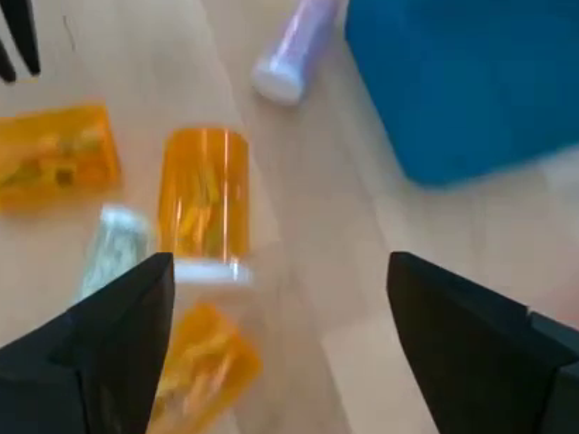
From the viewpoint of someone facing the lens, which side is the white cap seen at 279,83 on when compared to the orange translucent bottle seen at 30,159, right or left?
left
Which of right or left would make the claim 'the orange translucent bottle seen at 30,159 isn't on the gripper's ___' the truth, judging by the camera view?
right
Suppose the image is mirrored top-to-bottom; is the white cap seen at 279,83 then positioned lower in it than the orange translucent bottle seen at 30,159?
yes
